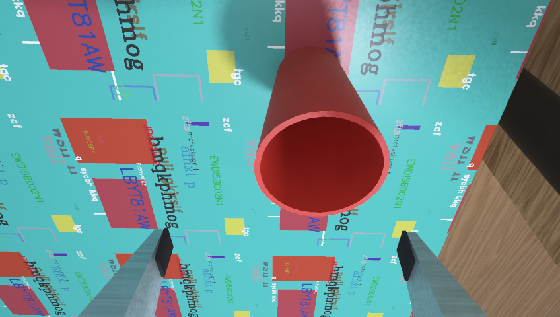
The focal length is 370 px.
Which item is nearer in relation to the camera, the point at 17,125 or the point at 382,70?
the point at 382,70

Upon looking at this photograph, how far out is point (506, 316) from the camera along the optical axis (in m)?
1.72

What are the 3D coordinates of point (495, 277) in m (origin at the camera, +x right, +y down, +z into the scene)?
(0.897, 0.493, 1.530)

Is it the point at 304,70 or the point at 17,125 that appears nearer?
the point at 304,70

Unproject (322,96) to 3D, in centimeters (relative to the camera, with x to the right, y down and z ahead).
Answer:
(2.1, -3.0, 17.7)

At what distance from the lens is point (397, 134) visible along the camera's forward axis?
0.30 m

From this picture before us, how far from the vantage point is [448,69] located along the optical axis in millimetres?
262

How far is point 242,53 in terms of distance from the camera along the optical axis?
25.6 centimetres

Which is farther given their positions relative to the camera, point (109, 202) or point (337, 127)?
point (109, 202)

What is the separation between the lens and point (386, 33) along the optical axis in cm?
24.7

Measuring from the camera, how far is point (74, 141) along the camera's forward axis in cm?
30.2

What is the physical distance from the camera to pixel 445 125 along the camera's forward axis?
0.954 feet

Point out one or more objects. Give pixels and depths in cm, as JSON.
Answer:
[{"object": "cup", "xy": [319, 146], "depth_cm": 24.2}]

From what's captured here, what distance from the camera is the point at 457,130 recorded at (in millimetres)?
294

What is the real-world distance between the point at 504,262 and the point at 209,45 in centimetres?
161.8

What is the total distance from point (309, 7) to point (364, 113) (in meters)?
0.10

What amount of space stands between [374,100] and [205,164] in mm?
150

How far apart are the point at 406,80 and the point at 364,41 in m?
0.04
